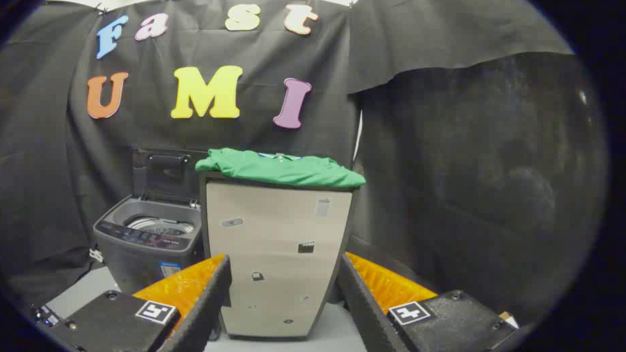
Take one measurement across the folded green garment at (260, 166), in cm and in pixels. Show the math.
True size ≈ 39.8 cm
Endpoints: (198, 161), (363, 176)
Size in pixels = √((363 − 198)² + (176 − 161)²) = 166 px
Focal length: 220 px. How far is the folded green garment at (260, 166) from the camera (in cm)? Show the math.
Distance = focal length × true size / size in pixels = 220 × 39.8 / 166 = 52.7 cm
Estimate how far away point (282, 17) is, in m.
0.88
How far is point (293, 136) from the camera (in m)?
1.07
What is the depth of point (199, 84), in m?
0.91
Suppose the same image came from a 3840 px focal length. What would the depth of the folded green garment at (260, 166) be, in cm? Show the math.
Distance = focal length × true size / size in pixels = 3840 × 39.8 / 166 = 920.7 cm
